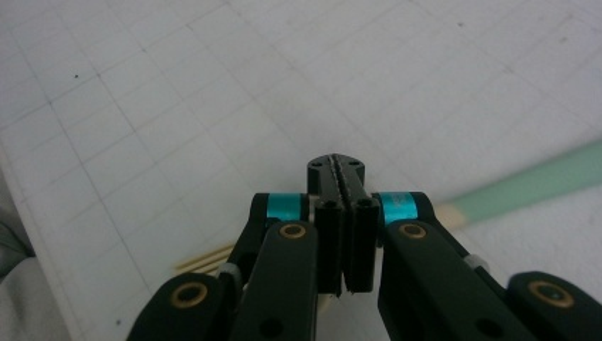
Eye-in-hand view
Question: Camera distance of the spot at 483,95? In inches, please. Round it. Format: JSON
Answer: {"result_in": 5}

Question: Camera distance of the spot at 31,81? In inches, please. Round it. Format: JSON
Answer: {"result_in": 6}

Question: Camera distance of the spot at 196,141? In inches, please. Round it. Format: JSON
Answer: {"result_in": 5}

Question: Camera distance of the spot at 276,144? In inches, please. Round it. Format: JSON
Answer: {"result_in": 5}

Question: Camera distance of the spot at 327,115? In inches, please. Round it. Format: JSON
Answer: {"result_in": 5}

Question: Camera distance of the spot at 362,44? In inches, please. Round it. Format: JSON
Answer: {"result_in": 6}

